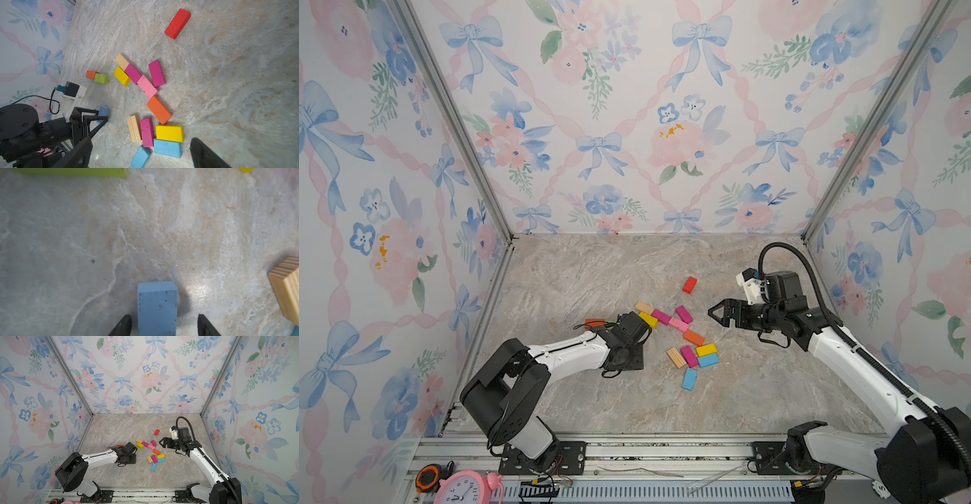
1. TCP to the dull blue block seen at x=157, y=314, side/vertical/depth components? Measure in cm.
Looks like 0.6 cm to the left, 1.3 cm up and 0.6 cm back.
